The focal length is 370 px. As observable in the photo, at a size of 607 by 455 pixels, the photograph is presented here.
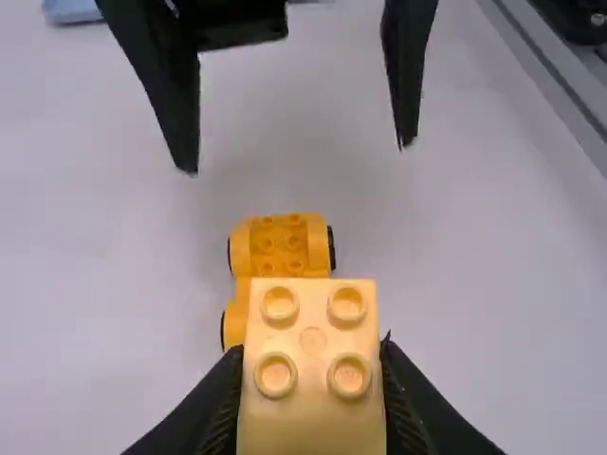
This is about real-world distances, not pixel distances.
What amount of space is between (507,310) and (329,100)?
0.714 feet

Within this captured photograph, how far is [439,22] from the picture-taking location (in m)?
0.386

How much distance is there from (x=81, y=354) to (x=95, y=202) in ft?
0.379

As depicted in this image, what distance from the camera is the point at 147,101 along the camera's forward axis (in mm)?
339

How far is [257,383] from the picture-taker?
8.1 cm

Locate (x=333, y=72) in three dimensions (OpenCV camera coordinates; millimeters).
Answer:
(20, -149, 346)

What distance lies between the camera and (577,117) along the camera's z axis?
0.280 m

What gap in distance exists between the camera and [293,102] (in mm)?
323

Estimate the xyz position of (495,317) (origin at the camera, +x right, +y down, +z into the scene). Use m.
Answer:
(0.102, 0.048, 0.203)

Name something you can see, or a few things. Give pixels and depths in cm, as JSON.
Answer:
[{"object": "square pale-yellow plastic block", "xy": [312, 412], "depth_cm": 8.1}]

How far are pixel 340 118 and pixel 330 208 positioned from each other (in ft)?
0.310

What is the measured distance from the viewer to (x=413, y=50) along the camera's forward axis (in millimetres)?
140

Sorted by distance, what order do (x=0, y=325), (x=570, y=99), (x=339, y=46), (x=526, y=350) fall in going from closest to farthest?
1. (x=526, y=350)
2. (x=0, y=325)
3. (x=570, y=99)
4. (x=339, y=46)

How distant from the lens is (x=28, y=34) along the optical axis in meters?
0.430

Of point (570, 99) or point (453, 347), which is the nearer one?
point (453, 347)

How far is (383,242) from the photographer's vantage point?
23.6 cm

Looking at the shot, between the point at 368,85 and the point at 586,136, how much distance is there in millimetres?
174

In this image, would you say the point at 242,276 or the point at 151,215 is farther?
the point at 151,215
